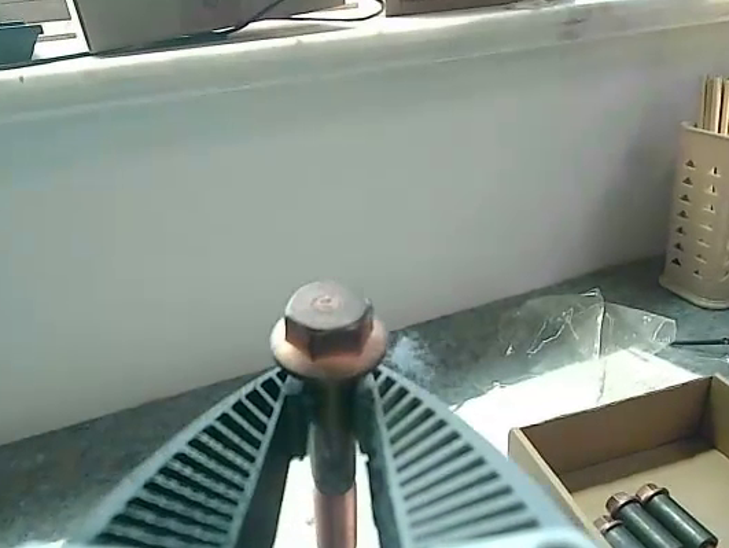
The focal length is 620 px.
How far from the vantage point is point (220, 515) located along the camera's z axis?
0.288 ft

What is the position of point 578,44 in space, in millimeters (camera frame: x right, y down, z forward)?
(182, -195, 537)

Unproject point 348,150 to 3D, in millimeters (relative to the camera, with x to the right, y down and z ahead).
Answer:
(-13, -98, 493)

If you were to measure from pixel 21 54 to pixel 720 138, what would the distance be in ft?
1.724

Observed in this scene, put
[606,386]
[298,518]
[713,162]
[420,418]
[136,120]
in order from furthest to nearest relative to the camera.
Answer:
[713,162] > [606,386] > [136,120] > [298,518] > [420,418]

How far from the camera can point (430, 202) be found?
54.4cm

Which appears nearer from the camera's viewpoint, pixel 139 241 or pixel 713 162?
pixel 139 241

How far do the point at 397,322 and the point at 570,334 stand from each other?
152mm

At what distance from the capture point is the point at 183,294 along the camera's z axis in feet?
1.586

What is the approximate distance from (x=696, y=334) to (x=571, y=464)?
217mm

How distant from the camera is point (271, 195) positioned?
1.578ft

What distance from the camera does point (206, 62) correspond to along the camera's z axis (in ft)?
1.287

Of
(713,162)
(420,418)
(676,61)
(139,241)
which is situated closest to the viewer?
(420,418)

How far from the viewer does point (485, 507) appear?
8.6cm

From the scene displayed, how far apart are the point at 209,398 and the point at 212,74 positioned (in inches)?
10.07

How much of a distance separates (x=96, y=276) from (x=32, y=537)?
0.178 meters

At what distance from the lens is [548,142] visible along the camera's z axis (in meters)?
0.569

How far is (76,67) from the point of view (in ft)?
1.194

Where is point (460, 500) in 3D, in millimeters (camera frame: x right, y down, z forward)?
(13, 32, 88)

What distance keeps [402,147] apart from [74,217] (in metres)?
0.257

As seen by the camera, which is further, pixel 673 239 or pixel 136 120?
pixel 673 239

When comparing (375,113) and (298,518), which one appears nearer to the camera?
(298,518)

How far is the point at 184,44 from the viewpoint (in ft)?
1.337
